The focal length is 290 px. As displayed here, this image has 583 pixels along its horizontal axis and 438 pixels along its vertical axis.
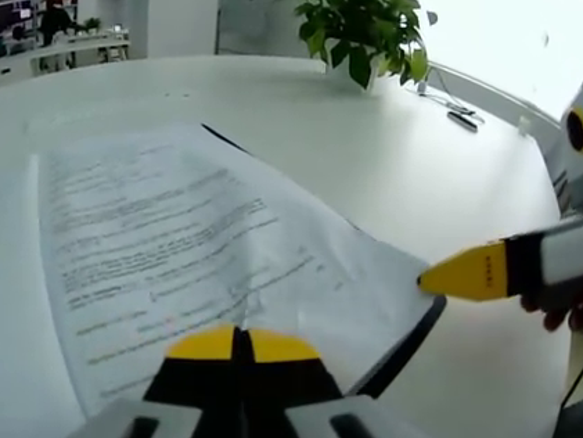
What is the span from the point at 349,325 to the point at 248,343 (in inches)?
2.26

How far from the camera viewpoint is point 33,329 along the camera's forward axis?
0.289ft

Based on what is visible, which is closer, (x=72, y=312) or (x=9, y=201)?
(x=72, y=312)

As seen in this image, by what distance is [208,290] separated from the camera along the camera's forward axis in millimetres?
135

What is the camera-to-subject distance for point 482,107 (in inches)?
66.31

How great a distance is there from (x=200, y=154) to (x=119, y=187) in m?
0.083

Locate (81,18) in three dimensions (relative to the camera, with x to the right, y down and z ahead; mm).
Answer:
(-4269, -4239, 3828)

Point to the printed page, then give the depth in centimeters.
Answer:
(171, 254), 14.7 centimeters

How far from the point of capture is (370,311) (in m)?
0.141

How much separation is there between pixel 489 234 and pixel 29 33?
4822 millimetres

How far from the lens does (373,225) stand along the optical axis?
226 millimetres

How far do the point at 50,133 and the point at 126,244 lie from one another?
26.4 cm

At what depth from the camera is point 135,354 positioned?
0.325 ft

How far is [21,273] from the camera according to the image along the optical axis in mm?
107

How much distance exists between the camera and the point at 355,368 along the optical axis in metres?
0.114

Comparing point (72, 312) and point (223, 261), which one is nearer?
point (72, 312)

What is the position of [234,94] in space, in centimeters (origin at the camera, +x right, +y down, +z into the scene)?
(-9.6, -22.0, 47.7)

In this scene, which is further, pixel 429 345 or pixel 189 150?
pixel 189 150
